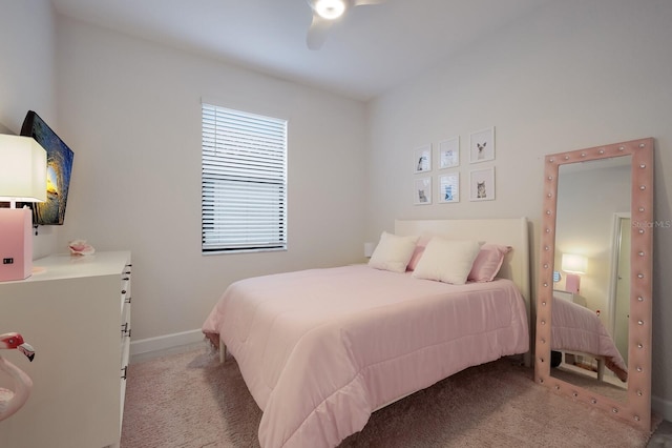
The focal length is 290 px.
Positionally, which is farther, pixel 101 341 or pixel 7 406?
pixel 101 341

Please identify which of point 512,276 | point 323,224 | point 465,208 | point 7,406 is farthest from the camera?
point 323,224

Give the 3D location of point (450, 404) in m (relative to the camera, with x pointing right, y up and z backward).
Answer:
(0.73, -1.14, -1.84)

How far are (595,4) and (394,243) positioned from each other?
7.49 ft

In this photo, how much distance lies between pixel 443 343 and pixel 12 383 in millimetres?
2019

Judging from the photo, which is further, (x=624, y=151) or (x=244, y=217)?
(x=244, y=217)

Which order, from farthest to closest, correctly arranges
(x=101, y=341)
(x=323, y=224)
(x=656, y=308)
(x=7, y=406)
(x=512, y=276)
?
(x=323, y=224), (x=512, y=276), (x=656, y=308), (x=101, y=341), (x=7, y=406)

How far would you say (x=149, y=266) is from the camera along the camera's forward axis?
2641 mm

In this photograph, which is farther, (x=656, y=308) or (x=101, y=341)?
(x=656, y=308)

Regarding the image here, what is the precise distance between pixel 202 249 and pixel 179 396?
136cm

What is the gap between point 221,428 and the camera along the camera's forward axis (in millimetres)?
1622

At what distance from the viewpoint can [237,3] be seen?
2.17 meters

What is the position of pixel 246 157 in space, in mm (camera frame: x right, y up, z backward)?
(-989, 735, -3191)

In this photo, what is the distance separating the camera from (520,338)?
2092 mm

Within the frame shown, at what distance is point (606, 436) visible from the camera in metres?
1.57

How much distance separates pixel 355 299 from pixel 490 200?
1695 mm

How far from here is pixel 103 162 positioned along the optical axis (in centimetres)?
246

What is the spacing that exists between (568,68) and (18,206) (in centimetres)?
369

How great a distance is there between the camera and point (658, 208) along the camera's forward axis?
69.7 inches

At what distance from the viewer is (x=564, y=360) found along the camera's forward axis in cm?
204

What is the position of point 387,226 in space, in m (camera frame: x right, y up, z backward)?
(0.66, -0.03, -3.71)

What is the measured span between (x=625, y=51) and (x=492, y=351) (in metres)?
2.16

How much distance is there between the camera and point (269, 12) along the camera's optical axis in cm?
225
